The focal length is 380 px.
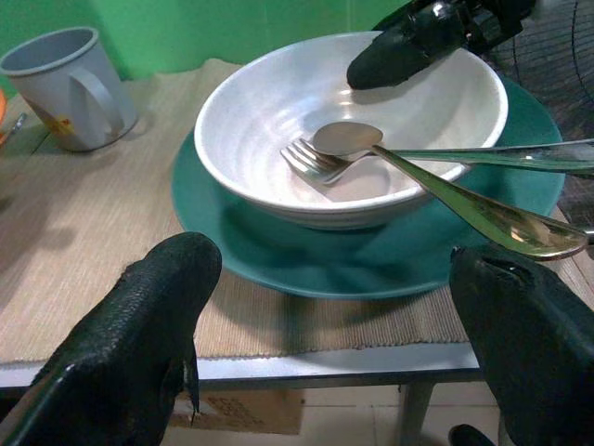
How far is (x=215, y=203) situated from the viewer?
0.769ft

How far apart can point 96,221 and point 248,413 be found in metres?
0.57

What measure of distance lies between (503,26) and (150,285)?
0.746 feet

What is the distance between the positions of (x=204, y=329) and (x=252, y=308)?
0.03 metres

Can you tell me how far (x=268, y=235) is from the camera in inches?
8.76

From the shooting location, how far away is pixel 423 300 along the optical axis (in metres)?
0.19

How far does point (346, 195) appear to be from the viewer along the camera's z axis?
22.9cm

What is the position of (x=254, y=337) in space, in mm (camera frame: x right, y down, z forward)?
(-24, 57, 193)

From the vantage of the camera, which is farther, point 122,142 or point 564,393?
point 122,142

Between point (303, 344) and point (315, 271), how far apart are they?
1.42 inches

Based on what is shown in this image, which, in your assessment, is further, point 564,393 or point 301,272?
point 301,272

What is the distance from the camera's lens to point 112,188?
0.986 feet

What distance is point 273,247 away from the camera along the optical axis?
212 mm

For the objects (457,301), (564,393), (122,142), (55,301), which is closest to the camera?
(564,393)

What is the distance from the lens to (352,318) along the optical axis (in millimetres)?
191

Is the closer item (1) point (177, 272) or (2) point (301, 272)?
(1) point (177, 272)

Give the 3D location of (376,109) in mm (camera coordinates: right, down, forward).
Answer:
(51, -79, 254)

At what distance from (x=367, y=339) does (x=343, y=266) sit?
0.04 m

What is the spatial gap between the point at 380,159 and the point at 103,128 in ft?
0.80

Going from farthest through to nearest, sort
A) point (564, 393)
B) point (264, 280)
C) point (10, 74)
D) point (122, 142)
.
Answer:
1. point (122, 142)
2. point (10, 74)
3. point (264, 280)
4. point (564, 393)

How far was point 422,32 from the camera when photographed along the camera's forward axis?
0.690ft

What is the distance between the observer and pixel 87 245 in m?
0.26

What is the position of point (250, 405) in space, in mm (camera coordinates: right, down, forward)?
(-92, 323, 678)
